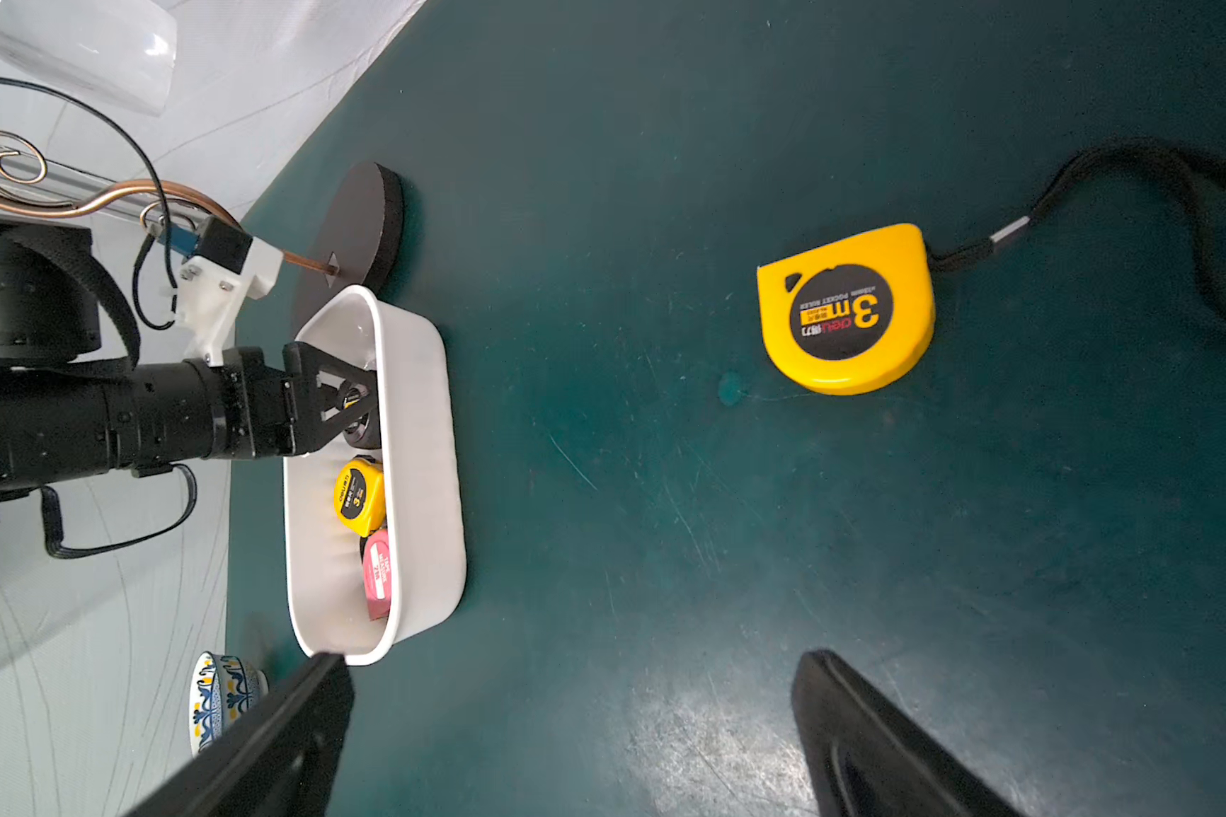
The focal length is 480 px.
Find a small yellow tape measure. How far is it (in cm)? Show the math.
Position in the image: (846, 298)
Opposite edges: (832, 243), (869, 391)
Apparent span = √((869 - 832)² + (391 - 243)²) = 153 px
Actual span ≈ 5.6 cm
Depth = focal length · actual span / apparent span = 480 · 5.6 / 153 = 17.6 cm
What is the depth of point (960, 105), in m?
0.184
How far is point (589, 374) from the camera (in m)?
0.288
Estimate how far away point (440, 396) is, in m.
0.363
